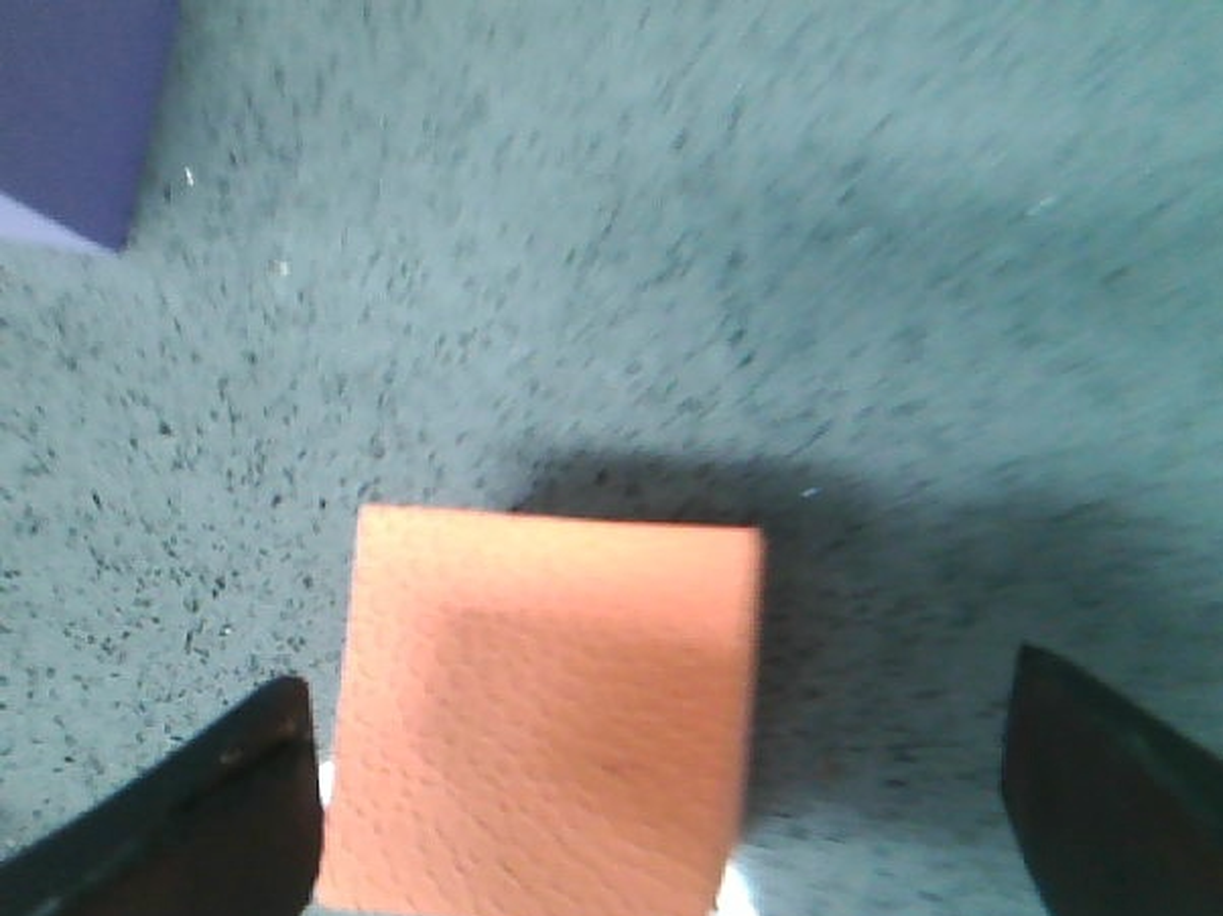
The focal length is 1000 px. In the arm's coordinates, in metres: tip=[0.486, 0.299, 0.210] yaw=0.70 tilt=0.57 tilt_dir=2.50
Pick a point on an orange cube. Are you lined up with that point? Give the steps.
Orange cube: at (539, 720)
Where the gripper would land: (693, 725)
Error right in the image ≈ -0.022 m
Error up in the image ≈ 0.000 m
Image right, in the arm's axes = (cos(yaw), sin(yaw)) = (cos(0.70), sin(0.70)) = (0.765, 0.644)
Image up, in the arm's axes = (-sin(yaw), cos(yaw)) = (-0.644, 0.765)
Move = error right · image right + error up · image up = -0.022 · (0.765, 0.644) + 0.000 · (-0.644, 0.765) = (-0.017, -0.014) m
Target = tip + move = (0.486, 0.299) + (-0.017, -0.014) = (0.469, 0.285) m
Distance to move = √((-0.017)² + (-0.014)²) = 0.022 m
Lined up (within 0.02 m)? 0.022 ≥ 0.02, so no
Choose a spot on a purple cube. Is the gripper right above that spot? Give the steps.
Purple cube: at (72, 114)
Where the gripper would land: (693, 725)
Error right in the image ≈ -0.123 m
Error up in the image ≈ 0.118 m
Image right, in the arm's axes = (cos(yaw), sin(yaw)) = (cos(0.70), sin(0.70)) = (0.765, 0.644)
Image up, in the arm's axes = (-sin(yaw), cos(yaw)) = (-0.644, 0.765)
Move = error right · image right + error up · image up = -0.123 · (0.765, 0.644) + 0.118 · (-0.644, 0.765) = (-0.170, 0.011) m
Target = tip + move = (0.486, 0.299) + (-0.170, 0.011) = (0.316, 0.310) m
Distance to move = √((-0.170)² + 0.011²) = 0.170 m
Lined up (within 0.02 m)? 0.170 ≥ 0.02, so no
